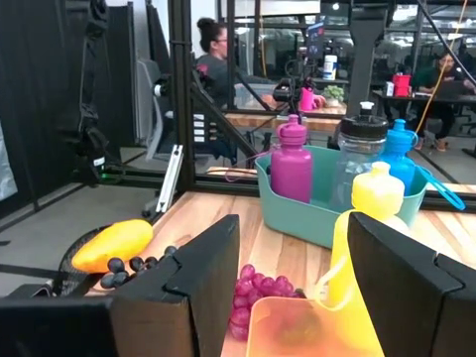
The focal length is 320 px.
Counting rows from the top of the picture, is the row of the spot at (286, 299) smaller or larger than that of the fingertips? larger
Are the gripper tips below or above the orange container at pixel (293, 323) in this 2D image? above
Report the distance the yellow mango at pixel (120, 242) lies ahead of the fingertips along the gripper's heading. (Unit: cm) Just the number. 29.3
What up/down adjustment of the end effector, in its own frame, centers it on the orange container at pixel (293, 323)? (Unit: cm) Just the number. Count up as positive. -19.0
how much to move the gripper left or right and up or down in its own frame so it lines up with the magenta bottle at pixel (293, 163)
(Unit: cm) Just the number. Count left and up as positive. -2.6, -11.1
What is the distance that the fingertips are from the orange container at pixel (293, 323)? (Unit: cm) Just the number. 24.1
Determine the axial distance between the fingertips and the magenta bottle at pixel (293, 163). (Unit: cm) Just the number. 40.7
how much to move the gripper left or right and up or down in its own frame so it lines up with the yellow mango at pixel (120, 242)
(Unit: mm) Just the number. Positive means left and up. +221, -190
